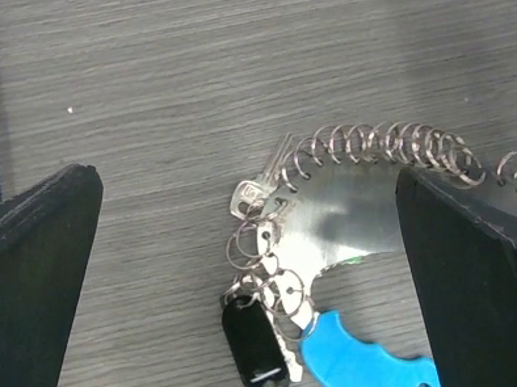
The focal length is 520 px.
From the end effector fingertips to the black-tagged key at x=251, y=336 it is 0.120 m.
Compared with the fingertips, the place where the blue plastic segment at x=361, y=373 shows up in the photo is lower.
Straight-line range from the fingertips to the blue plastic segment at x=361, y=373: 0.137 m.
